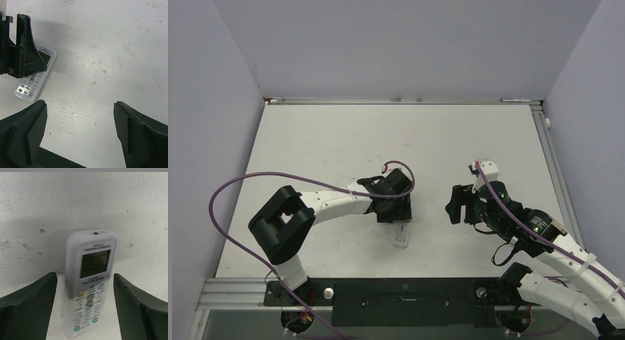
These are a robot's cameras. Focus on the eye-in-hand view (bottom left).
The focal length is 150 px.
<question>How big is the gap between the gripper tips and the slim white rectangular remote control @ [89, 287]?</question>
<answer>The slim white rectangular remote control @ [89, 287] is 14 millimeters away.</answer>
